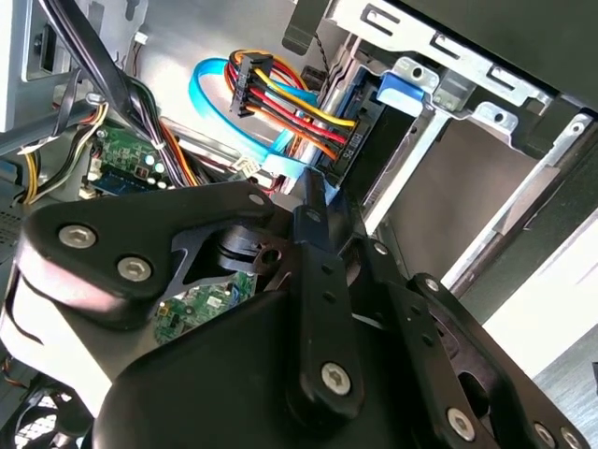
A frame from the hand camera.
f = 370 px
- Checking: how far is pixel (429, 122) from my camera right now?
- 5.7 in.
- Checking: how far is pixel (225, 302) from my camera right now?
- 15.0 in.
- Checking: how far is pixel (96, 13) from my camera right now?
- 8.6 in.
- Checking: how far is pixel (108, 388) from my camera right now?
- 2.3 in.
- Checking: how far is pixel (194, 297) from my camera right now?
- 14.9 in.
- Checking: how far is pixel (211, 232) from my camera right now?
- 3.8 in.
